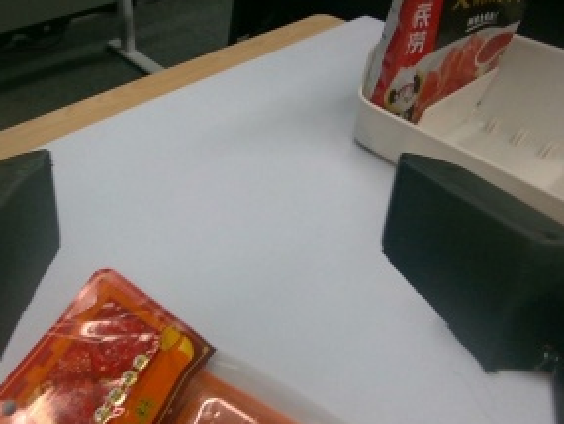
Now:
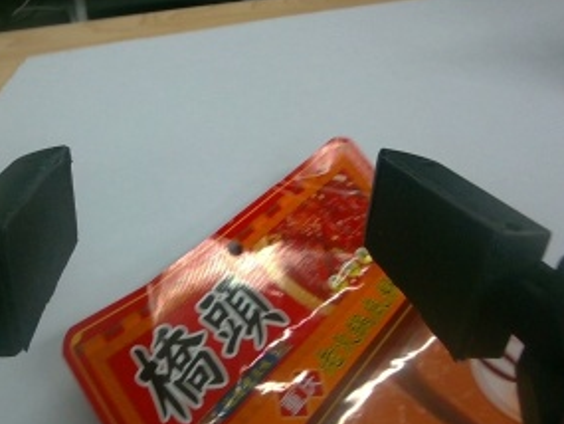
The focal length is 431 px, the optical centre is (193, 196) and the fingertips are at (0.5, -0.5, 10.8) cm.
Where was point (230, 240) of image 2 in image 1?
[4, 402]
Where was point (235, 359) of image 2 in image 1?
out of view
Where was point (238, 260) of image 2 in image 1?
[11, 419]
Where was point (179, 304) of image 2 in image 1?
out of view
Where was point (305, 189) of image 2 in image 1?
[76, 326]
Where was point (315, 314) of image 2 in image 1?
out of view
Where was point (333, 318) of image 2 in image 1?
out of view
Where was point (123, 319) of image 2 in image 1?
out of view
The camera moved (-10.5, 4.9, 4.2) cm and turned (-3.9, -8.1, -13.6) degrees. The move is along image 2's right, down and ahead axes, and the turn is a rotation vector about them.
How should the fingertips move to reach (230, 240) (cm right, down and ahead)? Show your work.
Match in image 1: (4, 402)
Lens distortion: small
Without the rotation = (4, 402) rotated by (3.9, 8.1, 13.6) degrees = (41, 318)
Shift in x = 41 − 230 = -189 px
Pixels from centre = 41 − 193 = -152 px
Depth = (focal length × move right − pixels from centre × move ahead) / shift = (431 × (-10.5) − (-152) × 4.2) / (-189) = (-4525.5 − (-638.4)) / (-189) = -3887.1 / (-189) = 20.6 cm
Right of the camera = (x − centre x) × depth / focal length = (230 − 193) × 20.6 / 431 = 1.8 cm
Down from the camera = (y − centre y) × depth / focal length = (240 − 196) × 20.6 / 431 = 2.1 cm
From the fingertips = (right, down, depth) − fingertips = (1.8, 2.1, 20.6) − (0.5, -0.5, 10.8) = (1.3, 2.6, 9.8) cm
Would closing now pinch that exact spot? no
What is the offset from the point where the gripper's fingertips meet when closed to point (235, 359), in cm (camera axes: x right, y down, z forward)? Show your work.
Match in image 1: out of view, so can't triangulate
Depth ≈ 16.7 cm
Right of the camera = (x − centre x) × depth / focal length = (235 − 193) × 16.7 / 431 = 1.6 cm
Down from the camera = (y − centre y) × depth / focal length = (359 − 196) × 16.7 / 431 = 6.3 cm
From the fingertips = (right, down, depth) − fingertips = (1.6, 6.3, 16.7) − (0.5, -0.5, 10.8) = (1.1, 6.8, 5.9) cm
Would closing now pinch that exact spot? no
